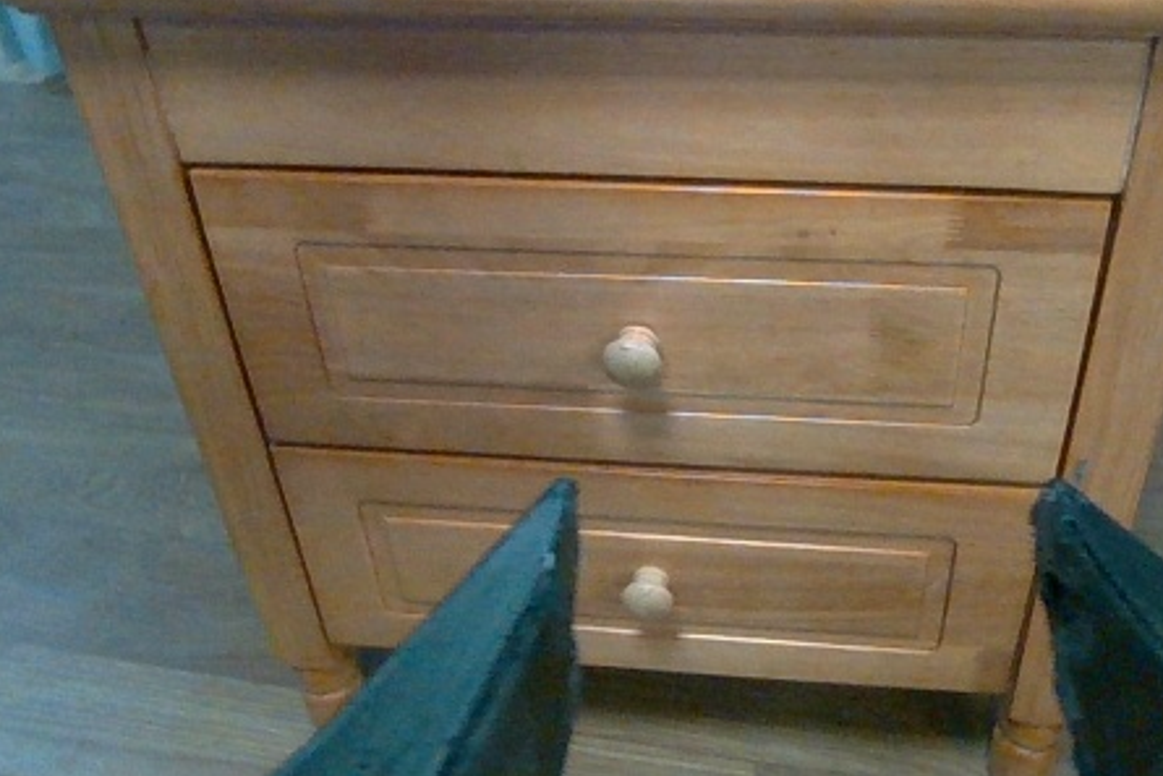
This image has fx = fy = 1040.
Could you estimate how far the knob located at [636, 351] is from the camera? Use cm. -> Maybe 42.3 cm.
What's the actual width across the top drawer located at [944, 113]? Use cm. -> Somewhere near 5.6 cm.
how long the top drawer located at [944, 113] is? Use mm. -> Around 367 mm long.
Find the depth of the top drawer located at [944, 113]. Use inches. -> Depth: 14.7 in.
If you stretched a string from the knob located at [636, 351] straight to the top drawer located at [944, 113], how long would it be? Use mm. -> Best guess: 153 mm.
